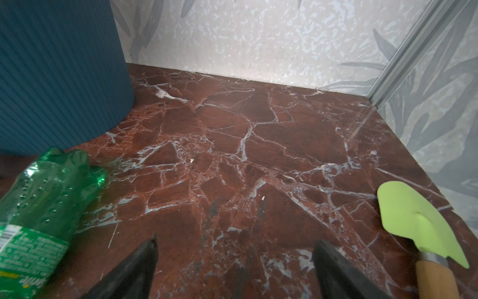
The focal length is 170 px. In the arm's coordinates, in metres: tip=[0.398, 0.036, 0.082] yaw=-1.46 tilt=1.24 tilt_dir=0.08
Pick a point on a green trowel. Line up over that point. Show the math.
Green trowel: pixel (412, 219)
Going straight down, the gripper lands at: (224, 275)
Error right in the image ~ 0.207 m
Error up in the image ~ 0.047 m
Image right, in the arm's axes = (cos(yaw), sin(yaw)) = (cos(-1.46), sin(-1.46)) = (0.111, -0.994)
Image up, in the arm's axes = (-sin(yaw), cos(yaw)) = (0.994, 0.111)
Move = error right * image right + error up * image up = 0.207 * (0.111, -0.994) + 0.047 * (0.994, 0.111) = (0.070, -0.201) m
Goal = tip + move = (0.398, 0.036) + (0.070, -0.201) = (0.468, -0.165) m
Length of the move = sqrt(0.070**2 + (-0.201)**2) = 0.213 m
Lined up already (within 0.02 m)? 0.213 >= 0.02, so no
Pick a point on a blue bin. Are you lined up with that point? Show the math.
Blue bin: pixel (67, 97)
Going straight down, the gripper lands at: (224, 275)
Error right in the image ~ -0.183 m
Error up in the image ~ 0.145 m
Image right, in the arm's axes = (cos(yaw), sin(yaw)) = (cos(-1.46), sin(-1.46)) = (0.111, -0.994)
Image up, in the arm's axes = (-sin(yaw), cos(yaw)) = (0.994, 0.111)
Move = error right * image right + error up * image up = -0.183 * (0.111, -0.994) + 0.145 * (0.994, 0.111) = (0.124, 0.198) m
Goal = tip + move = (0.398, 0.036) + (0.124, 0.198) = (0.522, 0.234) m
Length of the move = sqrt(0.124**2 + 0.198**2) = 0.234 m
Lined up (within 0.02 m)? 0.234 >= 0.02, so no
